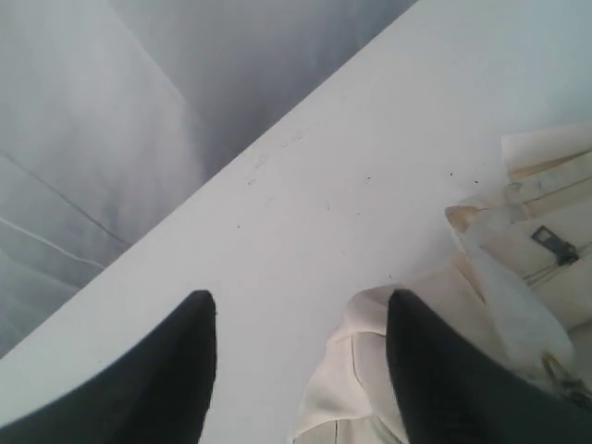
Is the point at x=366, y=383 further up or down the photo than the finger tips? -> In the photo, the point at x=366, y=383 appears further down.
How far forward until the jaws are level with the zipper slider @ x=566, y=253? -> Roughly 15.1 centimeters ahead of the tips.
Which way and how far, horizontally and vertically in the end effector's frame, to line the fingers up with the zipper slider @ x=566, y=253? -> Go 16.4 centimeters right and 5.6 centimeters down.
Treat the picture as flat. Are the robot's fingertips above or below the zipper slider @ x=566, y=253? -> In the picture, the robot's fingertips are below the zipper slider @ x=566, y=253.
